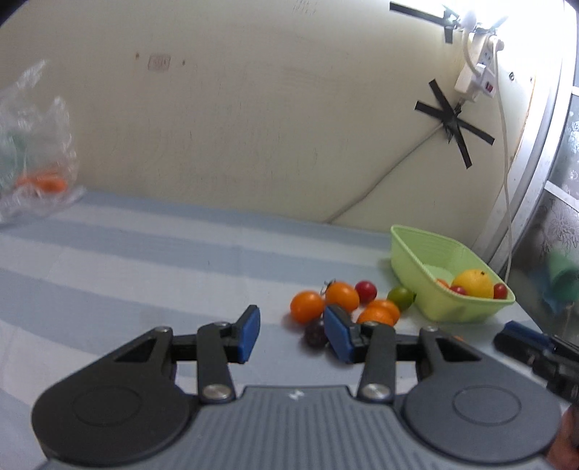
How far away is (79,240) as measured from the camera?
0.244 m

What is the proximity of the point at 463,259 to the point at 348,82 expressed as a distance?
351 mm

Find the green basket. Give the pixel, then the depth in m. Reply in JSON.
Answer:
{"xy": [409, 253], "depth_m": 0.313}

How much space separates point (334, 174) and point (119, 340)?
1.300 feet

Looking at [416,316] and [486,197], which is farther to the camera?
[486,197]

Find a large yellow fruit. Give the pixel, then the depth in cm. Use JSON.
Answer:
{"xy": [473, 284], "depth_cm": 29.5}

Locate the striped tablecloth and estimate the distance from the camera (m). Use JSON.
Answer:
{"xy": [144, 260], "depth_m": 0.256}

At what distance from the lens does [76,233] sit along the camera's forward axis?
0.830 feet

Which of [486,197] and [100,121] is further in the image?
[486,197]

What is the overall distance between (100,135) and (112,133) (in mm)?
25

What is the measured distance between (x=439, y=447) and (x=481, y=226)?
72.3cm

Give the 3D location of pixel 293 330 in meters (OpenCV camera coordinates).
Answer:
(-0.002, 0.074, 0.234)

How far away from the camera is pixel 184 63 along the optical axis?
0.986 feet

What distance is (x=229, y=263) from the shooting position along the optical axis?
0.971 ft

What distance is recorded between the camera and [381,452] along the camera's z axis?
0.036 meters

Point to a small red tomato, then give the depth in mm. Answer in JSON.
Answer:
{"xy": [366, 291], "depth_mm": 286}

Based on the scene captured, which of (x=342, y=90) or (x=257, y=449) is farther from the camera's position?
(x=342, y=90)

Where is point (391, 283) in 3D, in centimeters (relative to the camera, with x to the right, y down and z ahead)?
(13.0, 4.9, 34.8)

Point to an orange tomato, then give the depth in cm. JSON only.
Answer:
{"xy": [306, 306], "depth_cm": 23.2}

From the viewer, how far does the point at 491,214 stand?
0.562 meters

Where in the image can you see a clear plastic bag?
[36,145]

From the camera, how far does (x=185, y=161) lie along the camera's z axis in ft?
1.263

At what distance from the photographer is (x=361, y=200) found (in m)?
0.482
